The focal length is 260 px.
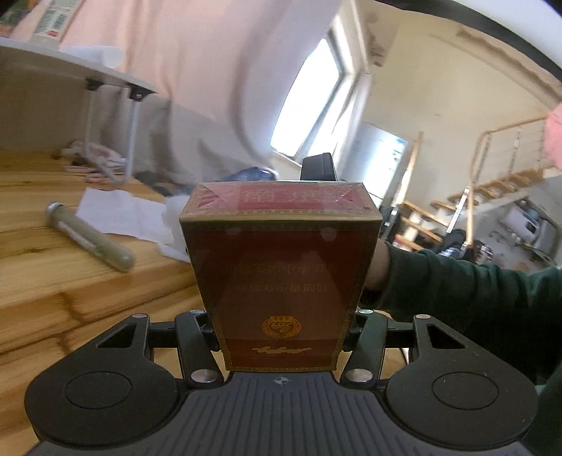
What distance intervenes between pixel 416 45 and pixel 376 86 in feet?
2.755

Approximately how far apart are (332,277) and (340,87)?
269.7cm

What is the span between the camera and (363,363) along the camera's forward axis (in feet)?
0.220

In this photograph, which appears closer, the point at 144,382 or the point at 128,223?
the point at 144,382

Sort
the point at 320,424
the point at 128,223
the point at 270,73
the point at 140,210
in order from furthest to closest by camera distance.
1. the point at 270,73
2. the point at 140,210
3. the point at 128,223
4. the point at 320,424

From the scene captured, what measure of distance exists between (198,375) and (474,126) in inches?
127.62

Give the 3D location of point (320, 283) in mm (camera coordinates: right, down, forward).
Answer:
(12, 14, 79)

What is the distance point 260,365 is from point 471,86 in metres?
3.407

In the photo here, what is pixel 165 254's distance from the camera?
305 mm

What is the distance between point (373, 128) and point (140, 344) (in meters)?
2.899

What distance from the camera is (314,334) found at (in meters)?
0.092

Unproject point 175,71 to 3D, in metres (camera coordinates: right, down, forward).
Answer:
(-0.309, -0.487, 0.614)

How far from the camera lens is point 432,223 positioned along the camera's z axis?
8.099 ft

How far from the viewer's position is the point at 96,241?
0.221 metres

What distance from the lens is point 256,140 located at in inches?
40.85

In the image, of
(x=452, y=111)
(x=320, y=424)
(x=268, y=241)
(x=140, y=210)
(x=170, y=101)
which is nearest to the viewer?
(x=320, y=424)

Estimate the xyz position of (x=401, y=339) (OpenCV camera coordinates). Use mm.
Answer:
(46, 38, 87)

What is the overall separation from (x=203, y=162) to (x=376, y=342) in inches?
35.34

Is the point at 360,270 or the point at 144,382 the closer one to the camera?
the point at 144,382

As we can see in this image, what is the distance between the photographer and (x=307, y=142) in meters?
2.360

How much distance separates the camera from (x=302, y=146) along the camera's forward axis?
235.8cm

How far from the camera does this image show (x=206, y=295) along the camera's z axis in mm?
82
